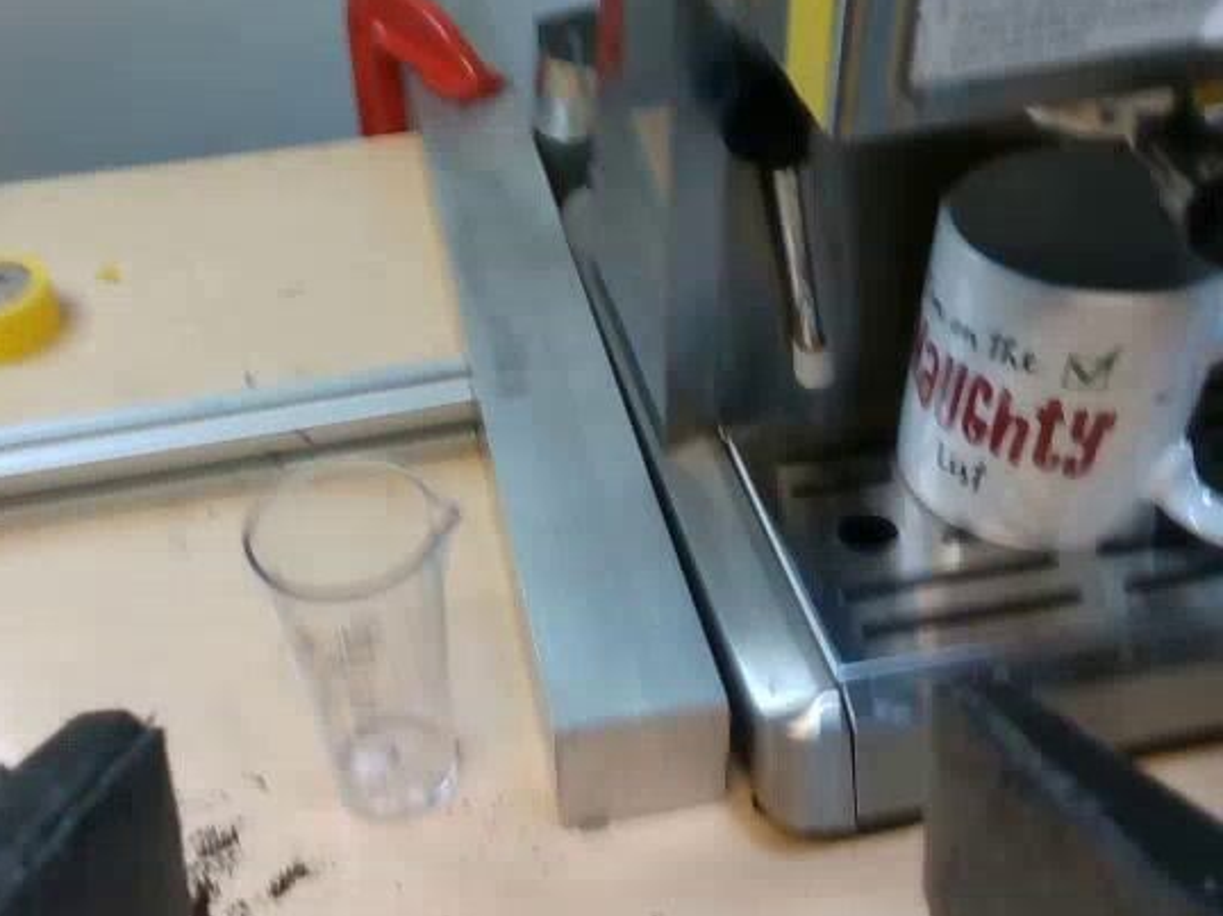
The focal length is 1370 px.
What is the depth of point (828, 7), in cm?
26.5
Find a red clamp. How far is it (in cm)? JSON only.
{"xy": [401, 30], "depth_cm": 69.0}
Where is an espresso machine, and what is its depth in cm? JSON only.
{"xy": [805, 73], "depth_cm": 28.3}
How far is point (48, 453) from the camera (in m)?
0.535
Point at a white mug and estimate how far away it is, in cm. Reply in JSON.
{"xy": [1069, 337], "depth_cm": 36.2}
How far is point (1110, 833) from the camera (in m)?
0.088
